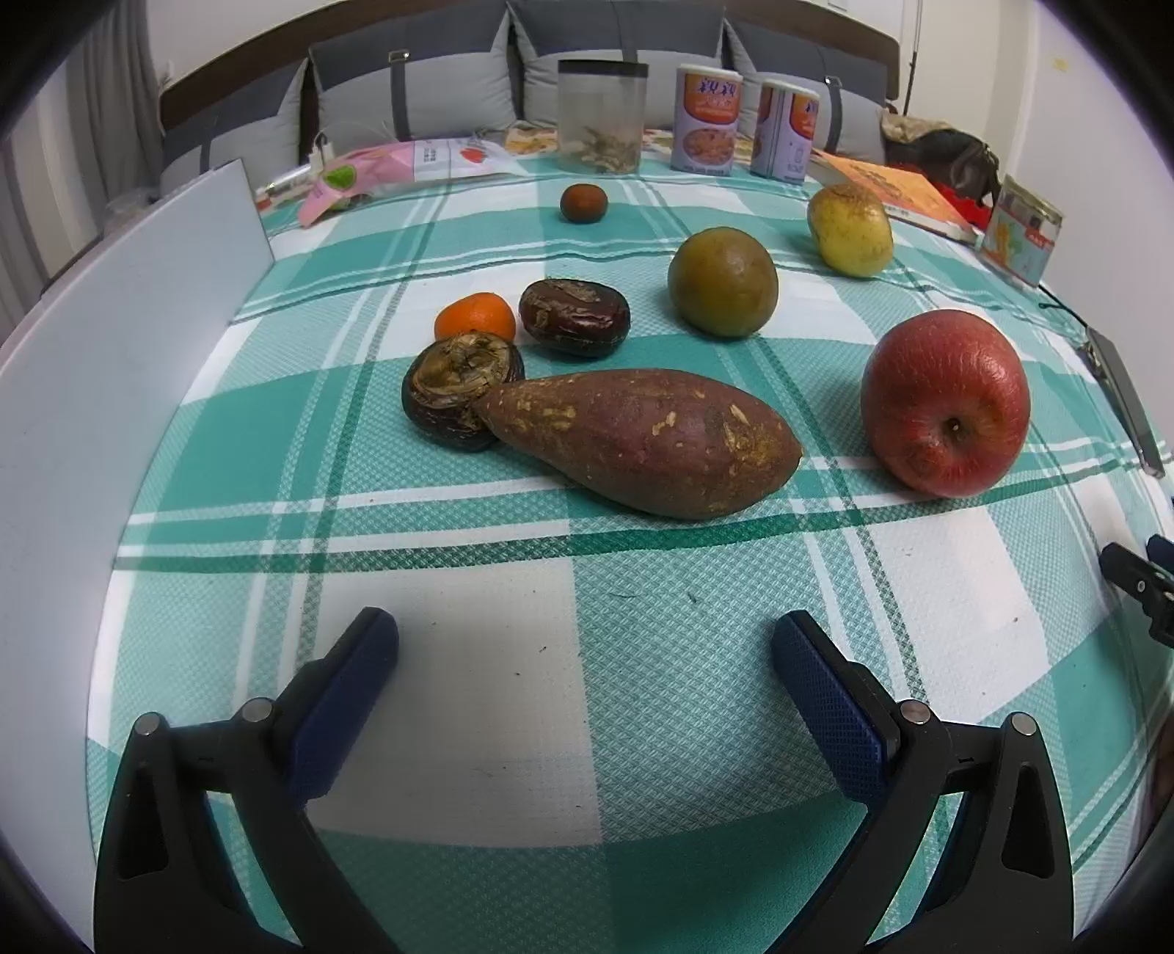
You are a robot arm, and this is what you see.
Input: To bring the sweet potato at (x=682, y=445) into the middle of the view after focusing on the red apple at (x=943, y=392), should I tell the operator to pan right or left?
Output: left
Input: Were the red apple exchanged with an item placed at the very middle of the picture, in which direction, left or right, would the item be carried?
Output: right
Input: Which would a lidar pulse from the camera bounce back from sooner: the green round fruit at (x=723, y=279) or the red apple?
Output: the red apple
